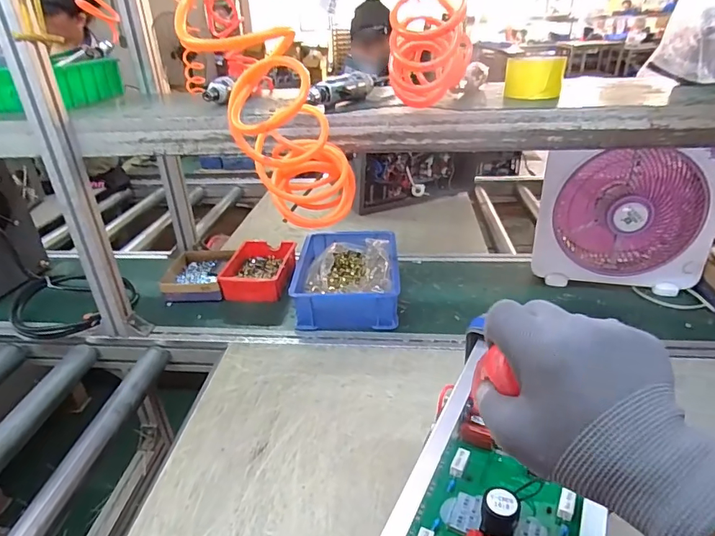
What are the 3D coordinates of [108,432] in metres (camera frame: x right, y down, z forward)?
(-0.397, 0.263, 0.713)

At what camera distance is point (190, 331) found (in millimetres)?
919

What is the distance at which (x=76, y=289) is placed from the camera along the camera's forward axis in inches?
42.71

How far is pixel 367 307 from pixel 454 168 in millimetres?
877

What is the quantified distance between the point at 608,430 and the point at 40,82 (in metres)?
0.82

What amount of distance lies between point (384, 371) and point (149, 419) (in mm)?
597

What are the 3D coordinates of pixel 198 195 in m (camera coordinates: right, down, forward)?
(-0.643, -0.291, 1.849)

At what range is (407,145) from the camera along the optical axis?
0.72 m

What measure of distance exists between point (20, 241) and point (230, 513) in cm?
95.1

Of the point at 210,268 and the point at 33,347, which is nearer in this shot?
the point at 33,347

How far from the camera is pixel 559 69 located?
28.82 inches

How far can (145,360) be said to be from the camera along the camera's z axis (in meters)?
0.86

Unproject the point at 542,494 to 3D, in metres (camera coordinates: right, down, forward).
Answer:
(0.140, 0.172, 0.345)

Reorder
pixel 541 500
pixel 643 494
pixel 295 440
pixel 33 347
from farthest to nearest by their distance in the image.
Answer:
pixel 33 347 → pixel 295 440 → pixel 541 500 → pixel 643 494

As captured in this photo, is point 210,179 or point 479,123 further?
point 210,179

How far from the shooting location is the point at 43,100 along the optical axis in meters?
0.69

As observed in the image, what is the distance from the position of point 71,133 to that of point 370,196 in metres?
0.88

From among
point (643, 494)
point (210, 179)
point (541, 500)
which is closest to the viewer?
point (643, 494)

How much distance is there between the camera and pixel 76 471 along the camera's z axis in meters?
0.65

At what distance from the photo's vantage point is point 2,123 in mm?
829

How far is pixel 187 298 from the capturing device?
1.01 metres

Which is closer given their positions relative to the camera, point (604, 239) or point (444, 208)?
point (604, 239)

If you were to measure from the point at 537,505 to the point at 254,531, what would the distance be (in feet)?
1.15
